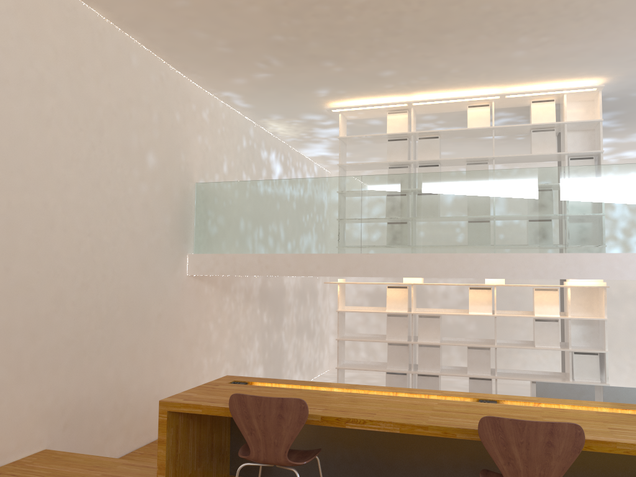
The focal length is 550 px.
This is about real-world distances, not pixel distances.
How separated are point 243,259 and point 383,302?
5.41 m

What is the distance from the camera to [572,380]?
5744 mm

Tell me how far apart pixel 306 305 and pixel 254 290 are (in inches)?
87.2

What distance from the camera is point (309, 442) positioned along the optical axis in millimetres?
3291

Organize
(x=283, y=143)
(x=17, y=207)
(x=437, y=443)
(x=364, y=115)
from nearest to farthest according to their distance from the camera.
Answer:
(x=437, y=443) → (x=17, y=207) → (x=364, y=115) → (x=283, y=143)

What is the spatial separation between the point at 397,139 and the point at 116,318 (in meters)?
3.74

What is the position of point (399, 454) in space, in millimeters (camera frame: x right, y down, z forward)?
(464, 1230, 3130)

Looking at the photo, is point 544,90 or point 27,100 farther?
point 544,90

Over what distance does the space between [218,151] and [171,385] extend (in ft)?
8.77

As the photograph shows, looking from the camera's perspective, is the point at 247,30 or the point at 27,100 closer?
the point at 27,100

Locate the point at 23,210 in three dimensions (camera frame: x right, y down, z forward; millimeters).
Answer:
(-1999, -192, 3736)

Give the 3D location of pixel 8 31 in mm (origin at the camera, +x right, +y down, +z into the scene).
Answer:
(-2045, -1368, 3637)

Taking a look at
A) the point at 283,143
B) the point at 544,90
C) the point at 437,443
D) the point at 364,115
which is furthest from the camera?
the point at 283,143

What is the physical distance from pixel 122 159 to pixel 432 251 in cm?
289

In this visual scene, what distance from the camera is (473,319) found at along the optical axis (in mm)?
9983

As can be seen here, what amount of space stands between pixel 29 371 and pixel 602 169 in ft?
15.7

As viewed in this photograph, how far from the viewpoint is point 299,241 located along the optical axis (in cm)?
552

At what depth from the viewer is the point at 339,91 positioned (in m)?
6.15

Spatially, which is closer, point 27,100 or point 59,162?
point 27,100

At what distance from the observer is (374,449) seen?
10.4ft

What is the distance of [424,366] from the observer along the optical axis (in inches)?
244

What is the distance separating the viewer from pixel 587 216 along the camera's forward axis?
15.6 feet

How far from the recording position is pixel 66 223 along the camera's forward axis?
4.12 m
